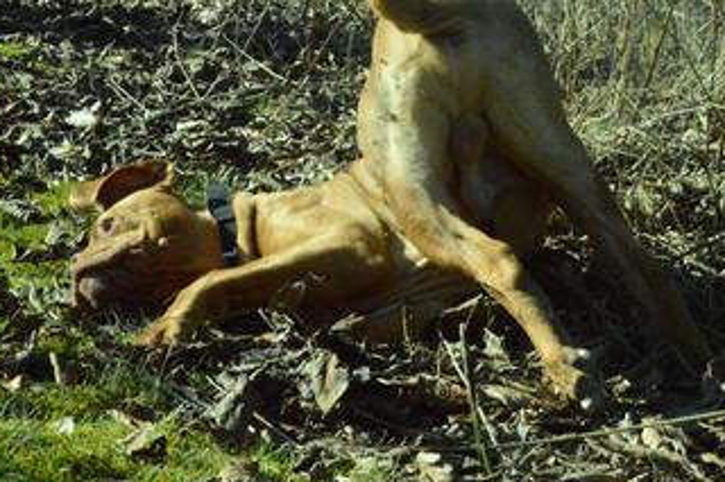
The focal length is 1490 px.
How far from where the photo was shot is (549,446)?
14.7 ft

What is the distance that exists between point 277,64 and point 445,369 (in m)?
4.88

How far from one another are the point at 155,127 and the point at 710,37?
10.1 ft

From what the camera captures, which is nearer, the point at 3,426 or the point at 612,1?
the point at 3,426

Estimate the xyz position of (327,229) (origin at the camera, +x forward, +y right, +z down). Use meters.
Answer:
(5.41, -0.13, -0.04)

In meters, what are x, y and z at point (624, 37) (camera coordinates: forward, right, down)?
(7.31, 1.30, -1.01)

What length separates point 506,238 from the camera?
541cm

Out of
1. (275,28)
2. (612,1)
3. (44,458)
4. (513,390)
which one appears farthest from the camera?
(275,28)

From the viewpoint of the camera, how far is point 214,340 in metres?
5.01

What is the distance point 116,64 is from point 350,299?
4691 millimetres

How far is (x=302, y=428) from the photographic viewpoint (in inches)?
180

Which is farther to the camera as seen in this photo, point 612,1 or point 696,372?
point 612,1

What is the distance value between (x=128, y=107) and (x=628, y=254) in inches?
165

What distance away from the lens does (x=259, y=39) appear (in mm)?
9947

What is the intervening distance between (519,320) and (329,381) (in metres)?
0.68

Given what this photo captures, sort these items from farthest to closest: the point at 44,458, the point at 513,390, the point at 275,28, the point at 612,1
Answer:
the point at 275,28 → the point at 612,1 → the point at 513,390 → the point at 44,458

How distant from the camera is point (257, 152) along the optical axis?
780 centimetres

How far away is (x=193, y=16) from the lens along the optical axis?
10.6m

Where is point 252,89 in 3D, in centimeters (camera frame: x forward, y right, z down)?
(891, -66, -91)

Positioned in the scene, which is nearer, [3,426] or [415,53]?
[3,426]

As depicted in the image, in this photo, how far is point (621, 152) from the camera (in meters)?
6.72

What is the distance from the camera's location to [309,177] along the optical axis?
721 centimetres

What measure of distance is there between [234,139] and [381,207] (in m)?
2.81
